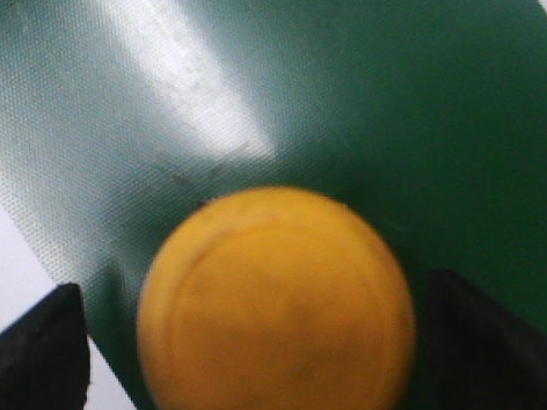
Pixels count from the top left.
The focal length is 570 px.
the spot at pixel (145,368) camera depth: 11.4 centimeters
the spot at pixel (166,278) camera depth: 11.3 centimeters
the spot at pixel (109,392) camera depth: 22.6 centimeters
the spot at pixel (180,247) camera depth: 11.4 centimeters
the spot at pixel (457,0) camera depth: 15.2 centimeters
the spot at pixel (423,183) camera depth: 15.4 centimeters
distance camera to the spot at pixel (498,155): 15.4 centimeters
the spot at pixel (498,155) distance from the spot at pixel (166,278): 9.5 centimeters
